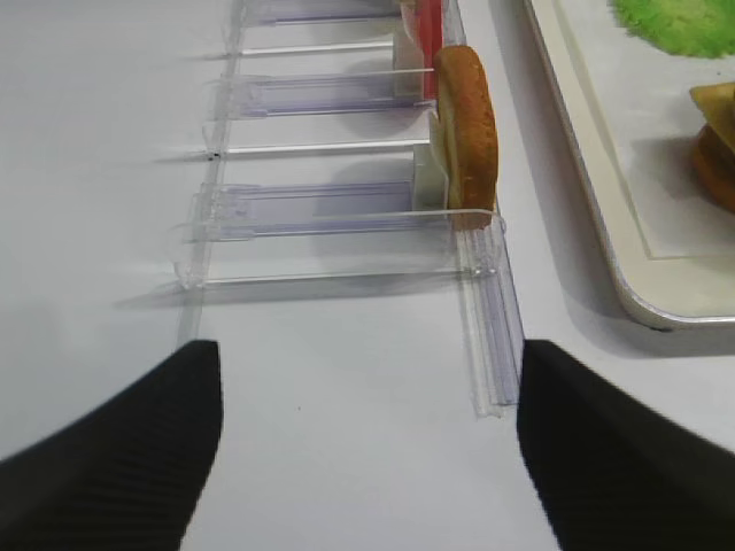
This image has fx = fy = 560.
The spot at pixel column 249, row 191 appears at a camera distance of forty-one centimetres.
From the spot at pixel column 101, row 36 to the spot at pixel column 249, row 191 it is twenty-four centimetres.
The Euclidean distance from the spot at pixel column 149, row 52 to the spot at pixel column 292, row 21 measures thirteen centimetres.
Comparing the spot at pixel column 101, row 36 with the spot at pixel column 49, row 535, the nearer to the camera is the spot at pixel column 49, row 535.
Relative to the camera, the spot at pixel column 496, row 355 sits at a depth of thirty-three centimetres.
